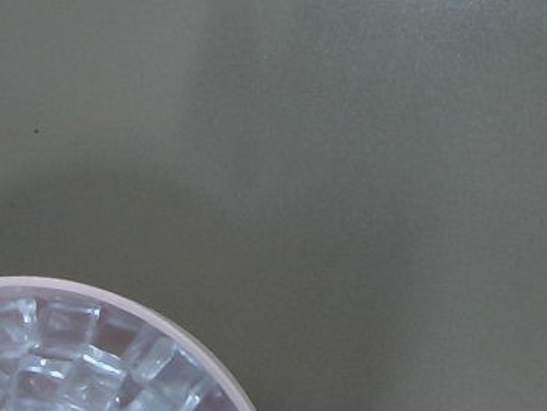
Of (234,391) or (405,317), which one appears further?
(405,317)

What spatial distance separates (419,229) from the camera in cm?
33.3

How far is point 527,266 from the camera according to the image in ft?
1.074

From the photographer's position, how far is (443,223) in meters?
0.332

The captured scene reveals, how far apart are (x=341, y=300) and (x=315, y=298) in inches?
0.48

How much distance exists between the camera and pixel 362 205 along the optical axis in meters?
0.337

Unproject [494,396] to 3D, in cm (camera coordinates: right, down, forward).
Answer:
(9.9, 8.6, 32.7)

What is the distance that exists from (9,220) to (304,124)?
15.7cm

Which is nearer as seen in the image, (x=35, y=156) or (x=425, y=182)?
(x=425, y=182)

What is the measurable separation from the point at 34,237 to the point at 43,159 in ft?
0.130

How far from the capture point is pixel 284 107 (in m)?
0.343

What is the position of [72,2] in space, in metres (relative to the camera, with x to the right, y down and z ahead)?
(-0.104, -0.105, 0.358)

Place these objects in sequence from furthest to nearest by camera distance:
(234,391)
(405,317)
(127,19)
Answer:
1. (127,19)
2. (405,317)
3. (234,391)

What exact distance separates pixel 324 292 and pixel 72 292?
12.6cm

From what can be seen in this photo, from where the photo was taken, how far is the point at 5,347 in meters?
0.291

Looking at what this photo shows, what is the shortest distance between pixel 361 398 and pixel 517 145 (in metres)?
0.137

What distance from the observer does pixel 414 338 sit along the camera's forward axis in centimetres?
33.2

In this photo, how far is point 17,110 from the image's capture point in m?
0.359

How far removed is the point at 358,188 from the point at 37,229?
16.2 cm

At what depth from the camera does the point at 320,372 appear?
336mm

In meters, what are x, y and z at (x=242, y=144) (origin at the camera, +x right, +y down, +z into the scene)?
(-0.015, -0.030, 0.345)

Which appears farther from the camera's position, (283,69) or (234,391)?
(283,69)

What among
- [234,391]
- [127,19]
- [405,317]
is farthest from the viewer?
[127,19]
